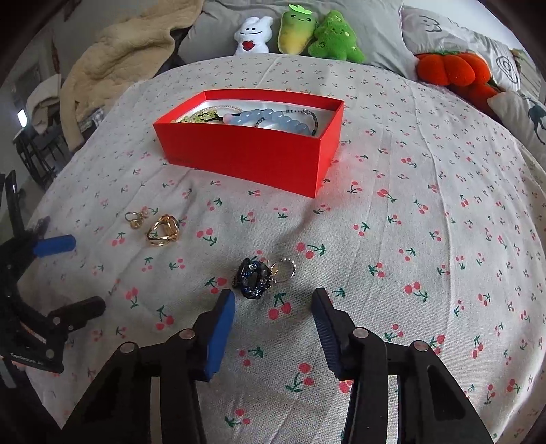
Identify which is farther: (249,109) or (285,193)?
(249,109)

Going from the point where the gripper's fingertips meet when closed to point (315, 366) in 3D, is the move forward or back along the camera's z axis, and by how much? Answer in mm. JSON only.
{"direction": "back", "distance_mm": 34}

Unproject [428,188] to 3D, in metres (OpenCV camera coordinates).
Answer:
(0.155, -0.053, 0.165)

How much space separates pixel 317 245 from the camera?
0.452 ft

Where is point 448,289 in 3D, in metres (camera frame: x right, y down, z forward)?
(0.125, 0.035, 0.110)

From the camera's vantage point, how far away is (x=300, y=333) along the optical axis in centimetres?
10.8

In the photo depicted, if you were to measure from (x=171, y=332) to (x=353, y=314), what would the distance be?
0.110 metres

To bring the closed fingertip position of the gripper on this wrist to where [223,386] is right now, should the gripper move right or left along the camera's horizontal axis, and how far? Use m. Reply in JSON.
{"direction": "left", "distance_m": 0.028}

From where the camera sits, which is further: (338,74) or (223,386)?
(338,74)

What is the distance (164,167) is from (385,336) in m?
0.260

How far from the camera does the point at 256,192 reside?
17.3 centimetres

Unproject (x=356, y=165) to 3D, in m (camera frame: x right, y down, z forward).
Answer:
(0.080, -0.074, 0.185)

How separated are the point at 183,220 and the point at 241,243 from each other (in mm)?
58

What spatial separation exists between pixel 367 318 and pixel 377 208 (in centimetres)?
8.7

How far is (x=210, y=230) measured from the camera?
154 mm

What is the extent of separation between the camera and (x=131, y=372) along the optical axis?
5.0 centimetres

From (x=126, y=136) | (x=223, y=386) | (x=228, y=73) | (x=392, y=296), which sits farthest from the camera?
(x=228, y=73)

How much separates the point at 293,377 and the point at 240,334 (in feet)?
0.125

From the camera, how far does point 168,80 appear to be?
39.3 cm

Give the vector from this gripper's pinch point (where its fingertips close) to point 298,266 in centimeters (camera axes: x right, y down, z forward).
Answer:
(1.4, -2.0, 0.2)

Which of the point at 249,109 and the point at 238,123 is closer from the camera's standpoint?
the point at 238,123

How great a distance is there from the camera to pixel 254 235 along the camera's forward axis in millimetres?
148

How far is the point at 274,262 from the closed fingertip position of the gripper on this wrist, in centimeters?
2.3

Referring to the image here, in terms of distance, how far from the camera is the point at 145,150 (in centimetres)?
22.5

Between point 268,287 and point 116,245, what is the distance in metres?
0.143

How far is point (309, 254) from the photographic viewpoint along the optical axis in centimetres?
13.5

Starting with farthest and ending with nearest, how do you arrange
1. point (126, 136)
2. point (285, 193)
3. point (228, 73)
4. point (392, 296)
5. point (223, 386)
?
1. point (228, 73)
2. point (126, 136)
3. point (285, 193)
4. point (392, 296)
5. point (223, 386)
